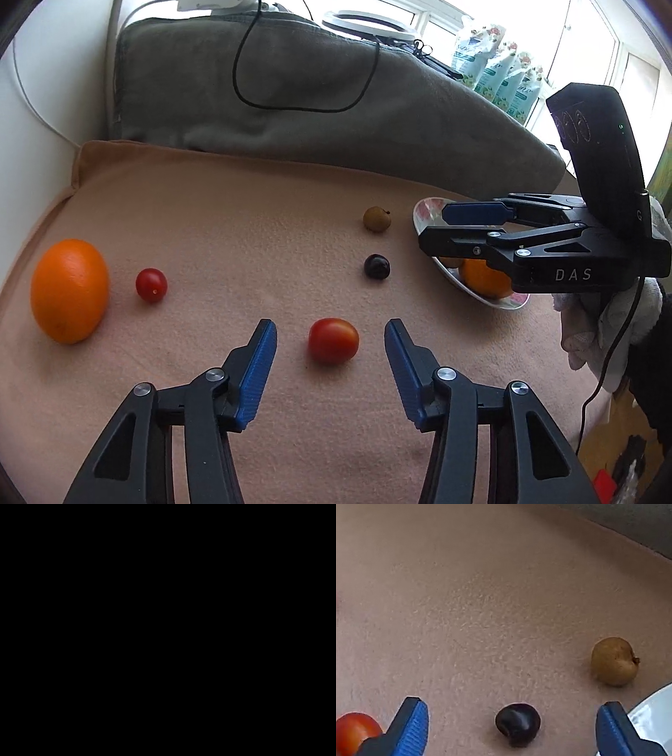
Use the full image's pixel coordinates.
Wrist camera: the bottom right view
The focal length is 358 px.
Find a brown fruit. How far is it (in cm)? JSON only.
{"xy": [614, 661], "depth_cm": 19.6}
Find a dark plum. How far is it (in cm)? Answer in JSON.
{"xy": [517, 723], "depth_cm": 18.3}
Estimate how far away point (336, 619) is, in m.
0.254
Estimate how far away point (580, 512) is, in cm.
27.9
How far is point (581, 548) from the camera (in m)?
0.281
